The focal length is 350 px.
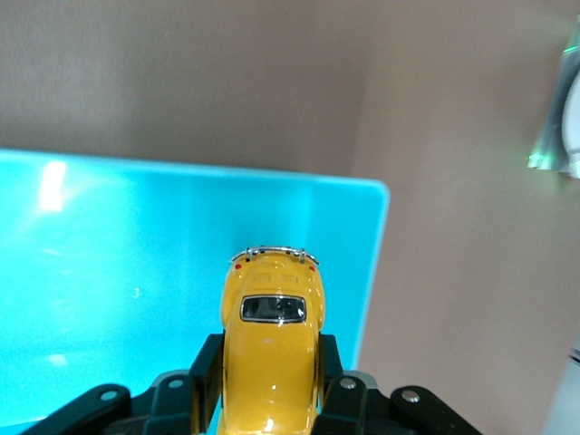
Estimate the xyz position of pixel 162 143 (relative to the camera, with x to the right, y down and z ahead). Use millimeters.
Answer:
(-101, -61, 272)

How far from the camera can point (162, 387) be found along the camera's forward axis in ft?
0.374

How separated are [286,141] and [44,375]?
10.96 inches

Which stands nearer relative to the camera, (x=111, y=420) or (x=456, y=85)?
(x=111, y=420)

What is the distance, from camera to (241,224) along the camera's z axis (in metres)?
0.314

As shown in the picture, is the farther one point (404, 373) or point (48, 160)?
point (404, 373)

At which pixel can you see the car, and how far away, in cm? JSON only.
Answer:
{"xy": [272, 349], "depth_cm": 13.0}

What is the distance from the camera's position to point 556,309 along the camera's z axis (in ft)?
1.817

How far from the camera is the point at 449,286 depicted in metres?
0.442

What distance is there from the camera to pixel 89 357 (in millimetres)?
293

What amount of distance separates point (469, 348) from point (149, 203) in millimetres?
463

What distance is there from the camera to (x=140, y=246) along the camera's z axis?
286 millimetres

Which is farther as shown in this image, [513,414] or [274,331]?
[513,414]

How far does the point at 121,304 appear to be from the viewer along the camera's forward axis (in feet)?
0.959

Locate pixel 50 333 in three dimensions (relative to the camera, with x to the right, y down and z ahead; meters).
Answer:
(-0.193, 0.089, 0.276)

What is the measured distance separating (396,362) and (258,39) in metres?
0.395

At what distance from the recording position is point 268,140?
0.999 feet

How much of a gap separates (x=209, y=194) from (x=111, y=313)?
12.8cm
